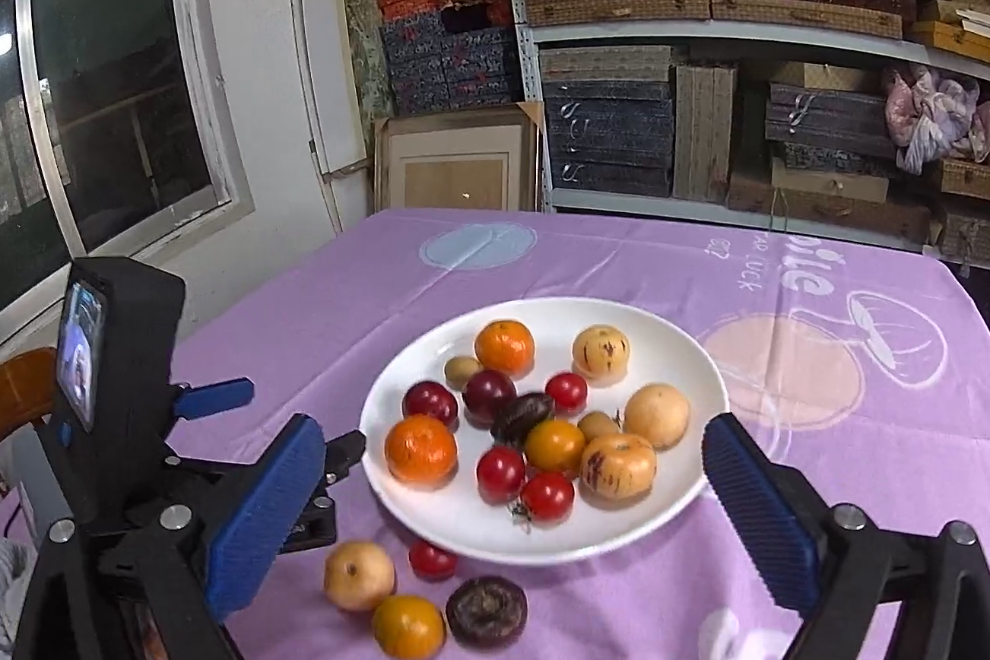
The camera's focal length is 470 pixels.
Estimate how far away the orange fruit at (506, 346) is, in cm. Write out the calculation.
Physical size ≈ 4.8 cm
Endpoints: (476, 336), (534, 355)
Apparent size = √((534 - 476)² + (355 - 336)²) = 61 px
Distance from the camera = focal length · physical size / apparent size = 470 · 4.8 / 61 = 37.0 cm
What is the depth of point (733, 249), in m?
0.548
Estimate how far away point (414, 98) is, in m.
1.623
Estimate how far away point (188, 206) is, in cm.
120.0
